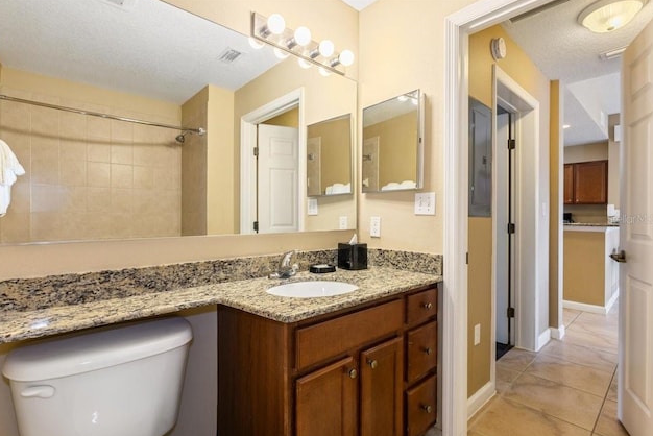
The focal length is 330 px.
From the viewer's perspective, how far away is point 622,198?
1.79m

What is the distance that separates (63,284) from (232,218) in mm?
663

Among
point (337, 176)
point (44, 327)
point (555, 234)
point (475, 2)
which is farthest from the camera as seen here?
point (555, 234)

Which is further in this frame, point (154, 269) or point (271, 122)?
point (271, 122)

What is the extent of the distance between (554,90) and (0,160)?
3.89 metres

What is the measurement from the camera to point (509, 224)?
2.86 m

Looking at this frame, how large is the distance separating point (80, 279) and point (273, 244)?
0.81 metres

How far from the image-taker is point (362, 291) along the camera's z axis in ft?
4.22

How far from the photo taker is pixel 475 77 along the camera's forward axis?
196cm

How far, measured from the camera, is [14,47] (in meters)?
1.07

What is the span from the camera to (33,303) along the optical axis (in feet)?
3.42

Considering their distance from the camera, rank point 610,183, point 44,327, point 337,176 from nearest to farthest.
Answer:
point 44,327
point 337,176
point 610,183

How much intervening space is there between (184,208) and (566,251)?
4.26 meters

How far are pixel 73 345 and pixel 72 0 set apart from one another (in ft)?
3.78

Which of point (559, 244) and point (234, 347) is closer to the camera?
point (234, 347)

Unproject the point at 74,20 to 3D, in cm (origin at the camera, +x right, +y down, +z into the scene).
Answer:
(-89, -69, 116)

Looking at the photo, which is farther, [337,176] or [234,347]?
[337,176]

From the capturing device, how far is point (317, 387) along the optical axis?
3.51 feet

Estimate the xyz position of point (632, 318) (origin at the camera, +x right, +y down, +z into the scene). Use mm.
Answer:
(1553, 511, 1678)

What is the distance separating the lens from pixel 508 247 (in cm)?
287

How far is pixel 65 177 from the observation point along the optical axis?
3.72 ft

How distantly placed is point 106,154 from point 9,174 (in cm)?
28

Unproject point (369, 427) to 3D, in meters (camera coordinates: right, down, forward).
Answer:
(0.16, 0.79, 1.24)
